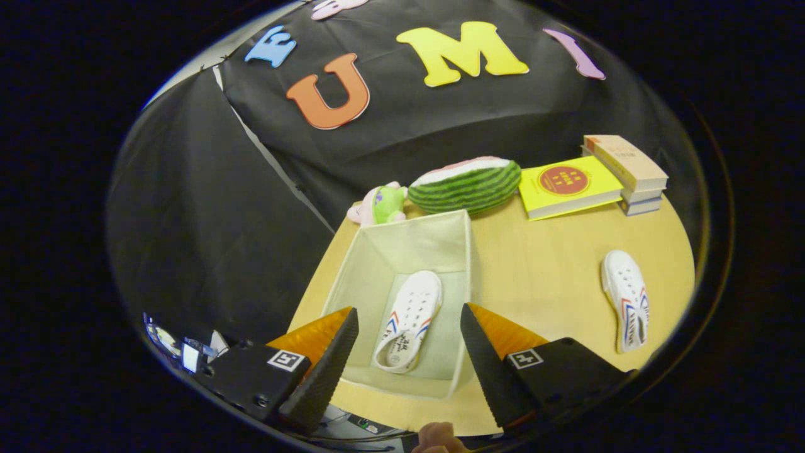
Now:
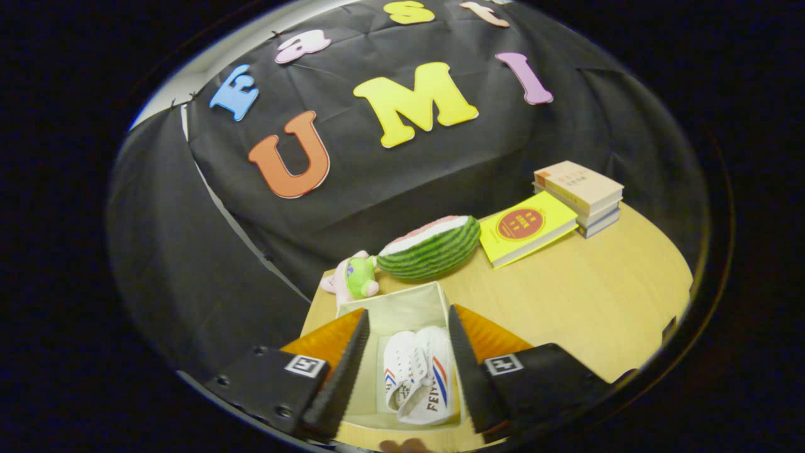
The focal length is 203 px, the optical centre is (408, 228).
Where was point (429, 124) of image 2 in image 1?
[476, 71]
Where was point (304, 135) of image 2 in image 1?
[344, 73]
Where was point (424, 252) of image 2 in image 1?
[458, 186]
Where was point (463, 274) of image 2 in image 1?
[495, 219]
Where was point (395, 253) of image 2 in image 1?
[427, 183]
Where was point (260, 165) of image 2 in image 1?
[298, 100]
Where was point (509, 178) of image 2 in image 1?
[556, 138]
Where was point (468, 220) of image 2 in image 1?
[509, 164]
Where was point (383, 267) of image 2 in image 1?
[414, 198]
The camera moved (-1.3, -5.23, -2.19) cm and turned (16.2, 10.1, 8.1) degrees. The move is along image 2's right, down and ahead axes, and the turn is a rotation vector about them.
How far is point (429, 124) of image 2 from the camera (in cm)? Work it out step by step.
In image 1: (476, 71)
Lens distortion: too large to triangulate
Depth by eye ≈ 58.7 cm
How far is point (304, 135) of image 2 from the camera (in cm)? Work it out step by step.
In image 1: (344, 73)
Lens distortion: too large to triangulate
Depth by eye ≈ 56.7 cm
